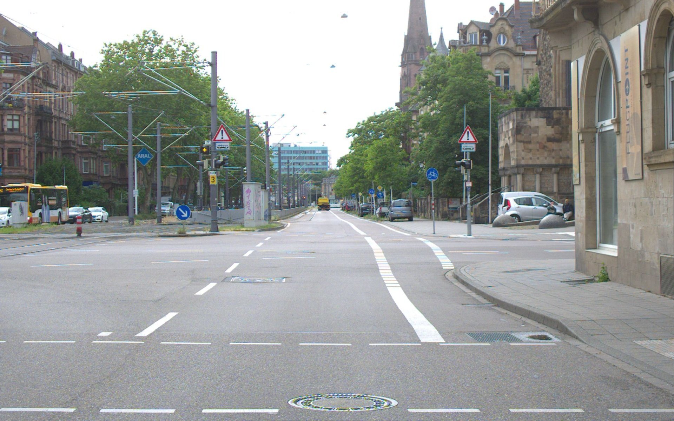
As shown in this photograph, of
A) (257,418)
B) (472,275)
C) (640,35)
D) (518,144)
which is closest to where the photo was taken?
(257,418)

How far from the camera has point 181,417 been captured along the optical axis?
26.6 feet

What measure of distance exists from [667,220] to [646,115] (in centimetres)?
177

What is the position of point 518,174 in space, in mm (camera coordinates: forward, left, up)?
(77275, -11816, 2042)

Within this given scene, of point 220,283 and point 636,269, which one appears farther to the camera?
point 220,283

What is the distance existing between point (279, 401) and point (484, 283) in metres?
12.9

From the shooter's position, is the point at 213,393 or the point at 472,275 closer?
the point at 213,393

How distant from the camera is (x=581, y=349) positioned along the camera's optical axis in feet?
39.4

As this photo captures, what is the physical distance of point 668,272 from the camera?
1652cm

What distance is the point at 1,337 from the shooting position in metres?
12.6

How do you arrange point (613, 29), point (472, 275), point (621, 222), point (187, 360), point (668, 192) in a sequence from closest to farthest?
point (187, 360) < point (668, 192) < point (613, 29) < point (621, 222) < point (472, 275)

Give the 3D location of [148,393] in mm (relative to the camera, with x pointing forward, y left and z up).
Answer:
(9087, 1409, -1402)

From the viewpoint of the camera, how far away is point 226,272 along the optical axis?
80.1ft

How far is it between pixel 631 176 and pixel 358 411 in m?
11.2

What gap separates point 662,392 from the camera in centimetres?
918

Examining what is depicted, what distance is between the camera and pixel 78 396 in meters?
8.83

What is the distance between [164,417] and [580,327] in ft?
21.4

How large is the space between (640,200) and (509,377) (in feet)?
28.6

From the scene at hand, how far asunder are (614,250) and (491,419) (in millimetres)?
12884

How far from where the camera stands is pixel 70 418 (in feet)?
26.2

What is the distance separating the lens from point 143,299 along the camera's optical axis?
17780 mm

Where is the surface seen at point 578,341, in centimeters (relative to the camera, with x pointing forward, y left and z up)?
(1272, -258, -142)

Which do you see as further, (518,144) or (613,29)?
(518,144)
